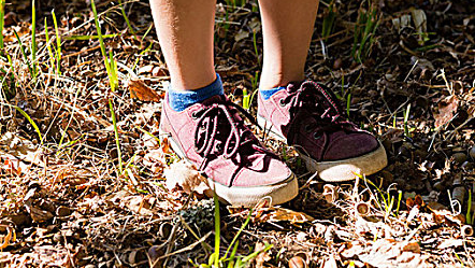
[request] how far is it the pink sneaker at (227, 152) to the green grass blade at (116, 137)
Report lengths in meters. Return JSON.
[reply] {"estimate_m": 0.15}
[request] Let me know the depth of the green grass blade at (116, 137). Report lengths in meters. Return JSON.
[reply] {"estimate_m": 1.18}
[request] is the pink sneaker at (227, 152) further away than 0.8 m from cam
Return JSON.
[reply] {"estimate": true}
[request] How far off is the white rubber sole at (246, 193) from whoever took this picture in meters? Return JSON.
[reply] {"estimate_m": 1.11}
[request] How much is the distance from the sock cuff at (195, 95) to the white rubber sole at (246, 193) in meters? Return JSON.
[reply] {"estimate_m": 0.14}
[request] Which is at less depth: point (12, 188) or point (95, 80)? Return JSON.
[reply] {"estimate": "point (12, 188)"}
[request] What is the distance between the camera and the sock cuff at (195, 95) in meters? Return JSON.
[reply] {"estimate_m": 1.14}
